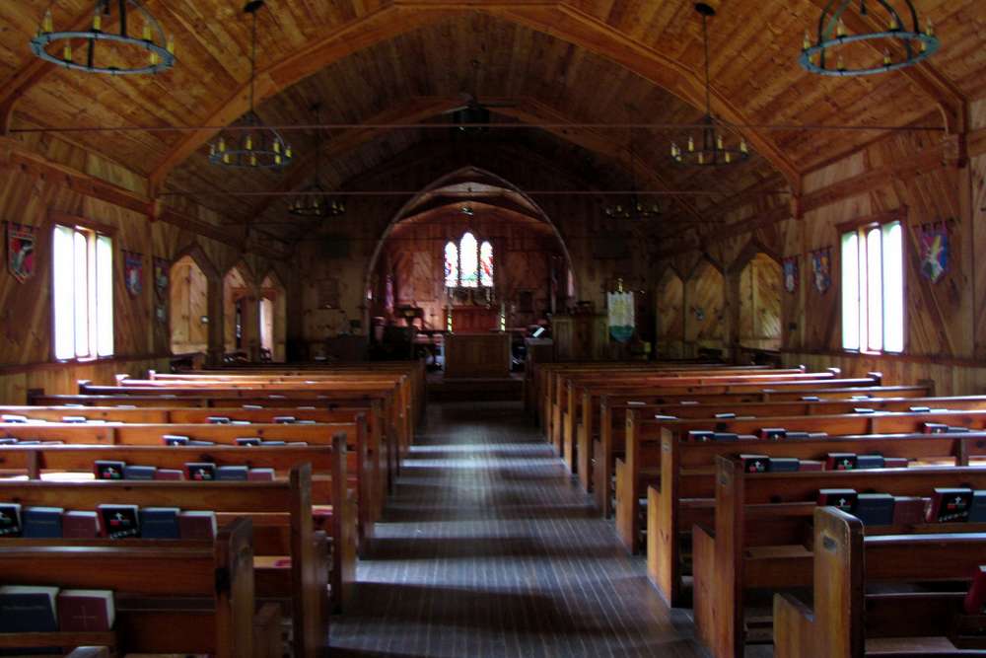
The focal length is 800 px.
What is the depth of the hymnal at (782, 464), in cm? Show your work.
Endpoints: (769, 464), (800, 464)
Actual size ≈ 17.2 cm
Apparent size = 800 − 769 = 31 px
Distance from the camera = focal length × actual size ÷ apparent size = 800 × 17.2 ÷ 31 = 443.9 cm
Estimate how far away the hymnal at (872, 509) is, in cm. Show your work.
Endpoints: (854, 510), (894, 510)
Actual size ≈ 17.1 cm
Apparent size = 894 − 854 = 40 px
Distance from the camera = focal length × actual size ÷ apparent size = 800 × 17.1 ÷ 40 = 342.0 cm
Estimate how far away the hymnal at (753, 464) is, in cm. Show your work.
Endpoints: (741, 463), (769, 463)
Actual size ≈ 15.4 cm
Apparent size = 769 − 741 = 28 px
Distance from the camera = focal length × actual size ÷ apparent size = 800 × 15.4 ÷ 28 = 440.0 cm
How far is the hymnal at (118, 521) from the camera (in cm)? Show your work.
Endpoints: (99, 521), (139, 521)
Actual size ≈ 16.3 cm
Apparent size = 139 − 99 = 40 px
Distance from the camera = focal length × actual size ÷ apparent size = 800 × 16.3 ÷ 40 = 326.0 cm
